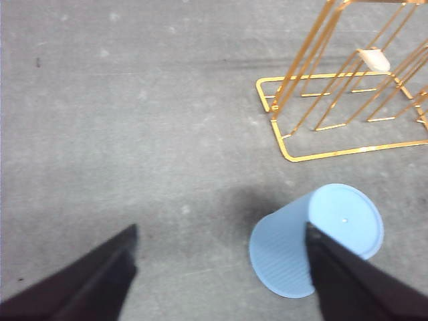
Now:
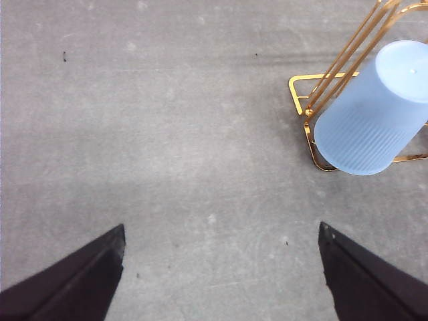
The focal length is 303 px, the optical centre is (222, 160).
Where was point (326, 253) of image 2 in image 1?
on the gripper
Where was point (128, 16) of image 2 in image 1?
[100, 26]
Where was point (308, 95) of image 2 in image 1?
[274, 95]
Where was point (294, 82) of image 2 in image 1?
[261, 84]
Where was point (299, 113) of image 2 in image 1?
[267, 110]
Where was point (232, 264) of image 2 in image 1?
[206, 252]
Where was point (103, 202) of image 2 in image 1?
[75, 197]
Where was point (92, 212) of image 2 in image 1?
[64, 207]
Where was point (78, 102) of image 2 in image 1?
[51, 104]
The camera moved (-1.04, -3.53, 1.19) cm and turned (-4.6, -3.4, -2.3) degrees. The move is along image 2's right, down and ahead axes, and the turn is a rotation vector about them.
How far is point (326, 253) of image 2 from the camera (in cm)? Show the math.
Match in image 1: it moves with the camera, so can't triangulate
Depth by eye: about 11.6 cm
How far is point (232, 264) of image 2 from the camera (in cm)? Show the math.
Match in image 1: (206, 252)
Lens distortion: small
With the camera's turn undone = (206, 252) rotated by (4.6, 3.4, 2.3) degrees = (221, 226)
Parallax in y = 226 - 264 = -38 px
Pixels from centre = 226 - 160 = 66 px
Depth = (focal length * move down - pixels from centre * move ahead) / parallax = (303 * (-3.53) - 66 * 1.19) / (-38) = (-1069.59 - 78.54) / (-38) = -1148.13 / (-38) = 30.2 cm
